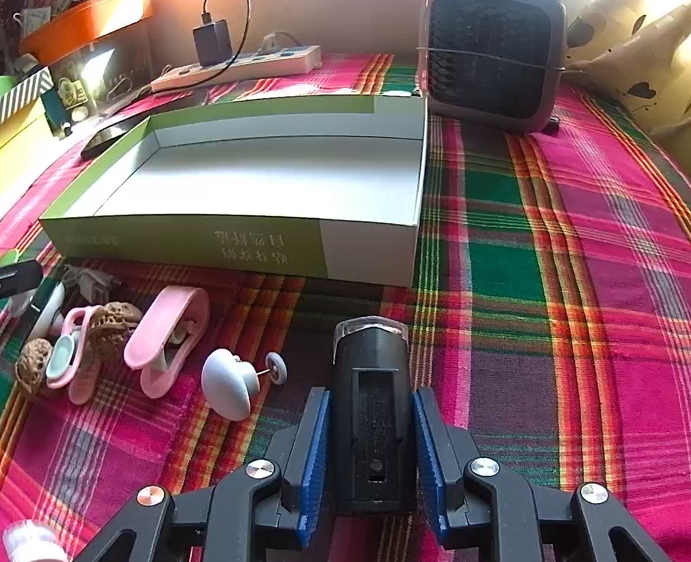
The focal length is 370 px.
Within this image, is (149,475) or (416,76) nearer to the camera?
(149,475)

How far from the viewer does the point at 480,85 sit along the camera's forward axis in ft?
0.80

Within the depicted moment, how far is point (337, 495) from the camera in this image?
92 mm

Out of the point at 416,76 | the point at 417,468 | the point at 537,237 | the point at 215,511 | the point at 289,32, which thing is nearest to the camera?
the point at 215,511

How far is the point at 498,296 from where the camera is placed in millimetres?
154

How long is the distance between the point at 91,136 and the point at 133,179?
250 mm

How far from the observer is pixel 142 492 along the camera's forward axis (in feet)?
0.20

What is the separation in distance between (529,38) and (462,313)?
217 mm

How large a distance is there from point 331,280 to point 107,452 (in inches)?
5.01

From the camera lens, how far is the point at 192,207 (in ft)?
0.72

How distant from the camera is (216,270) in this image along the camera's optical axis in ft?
0.58

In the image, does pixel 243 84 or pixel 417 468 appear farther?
pixel 243 84

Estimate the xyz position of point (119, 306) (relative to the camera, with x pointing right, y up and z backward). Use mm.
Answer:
(-101, -10, -141)

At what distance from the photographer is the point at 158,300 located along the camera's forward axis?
0.462 ft

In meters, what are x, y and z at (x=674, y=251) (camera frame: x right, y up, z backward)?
(0.215, 0.024, -0.168)

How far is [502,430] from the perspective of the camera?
114 millimetres

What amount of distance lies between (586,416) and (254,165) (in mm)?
245

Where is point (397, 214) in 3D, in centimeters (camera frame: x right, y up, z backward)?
(2.8, 3.6, -19.4)

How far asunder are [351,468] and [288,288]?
3.62 inches

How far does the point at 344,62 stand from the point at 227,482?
0.52 meters

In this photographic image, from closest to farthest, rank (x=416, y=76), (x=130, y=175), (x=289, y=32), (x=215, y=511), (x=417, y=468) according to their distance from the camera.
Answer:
(x=215, y=511)
(x=417, y=468)
(x=130, y=175)
(x=416, y=76)
(x=289, y=32)

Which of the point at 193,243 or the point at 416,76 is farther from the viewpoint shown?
the point at 416,76

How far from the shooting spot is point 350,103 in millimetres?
240
